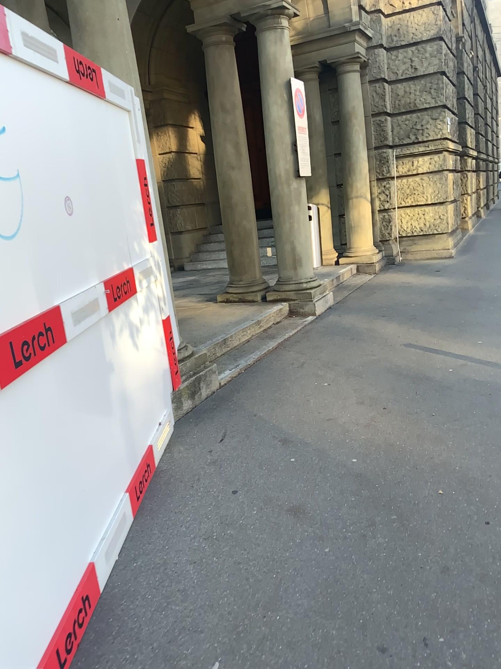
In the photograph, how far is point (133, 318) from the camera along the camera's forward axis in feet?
9.94

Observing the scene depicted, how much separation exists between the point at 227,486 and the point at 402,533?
920 millimetres

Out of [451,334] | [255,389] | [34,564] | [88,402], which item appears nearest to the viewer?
[34,564]

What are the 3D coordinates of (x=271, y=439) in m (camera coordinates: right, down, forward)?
(0.13, 0.67, 3.33)

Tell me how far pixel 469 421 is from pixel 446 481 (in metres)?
0.72

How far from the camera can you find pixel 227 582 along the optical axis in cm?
215

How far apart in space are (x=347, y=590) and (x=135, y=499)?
1177 millimetres

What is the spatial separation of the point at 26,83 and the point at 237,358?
3182mm

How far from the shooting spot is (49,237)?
2.05 m

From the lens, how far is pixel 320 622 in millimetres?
1907

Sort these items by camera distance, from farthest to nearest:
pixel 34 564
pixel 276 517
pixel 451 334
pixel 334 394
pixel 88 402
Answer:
1. pixel 451 334
2. pixel 334 394
3. pixel 276 517
4. pixel 88 402
5. pixel 34 564

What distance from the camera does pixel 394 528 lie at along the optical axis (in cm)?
237

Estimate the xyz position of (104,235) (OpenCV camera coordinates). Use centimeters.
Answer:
(-70, -44, 267)

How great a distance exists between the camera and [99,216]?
2615mm

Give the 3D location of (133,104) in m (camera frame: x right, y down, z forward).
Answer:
(-0.72, -1.38, 3.44)

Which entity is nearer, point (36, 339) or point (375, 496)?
point (36, 339)

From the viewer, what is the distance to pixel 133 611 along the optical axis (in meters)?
2.05

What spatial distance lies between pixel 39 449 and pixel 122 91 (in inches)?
87.9

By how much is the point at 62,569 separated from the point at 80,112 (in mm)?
1884

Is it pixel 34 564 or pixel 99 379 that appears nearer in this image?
pixel 34 564

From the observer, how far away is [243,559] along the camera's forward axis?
2271 millimetres

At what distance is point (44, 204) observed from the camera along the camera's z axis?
2.02 m

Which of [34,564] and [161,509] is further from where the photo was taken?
[161,509]
